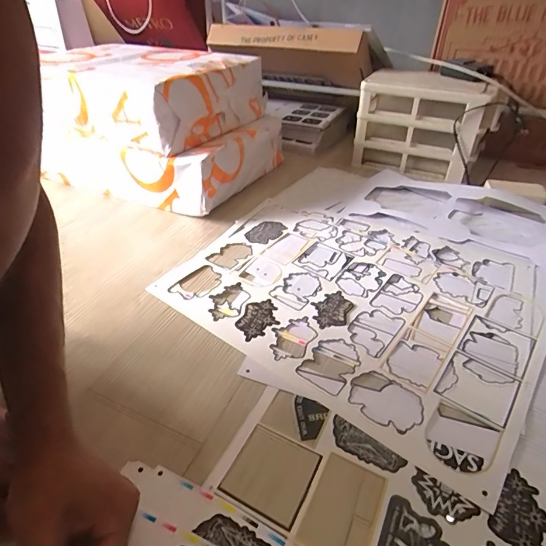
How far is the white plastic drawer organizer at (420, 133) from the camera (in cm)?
84.6
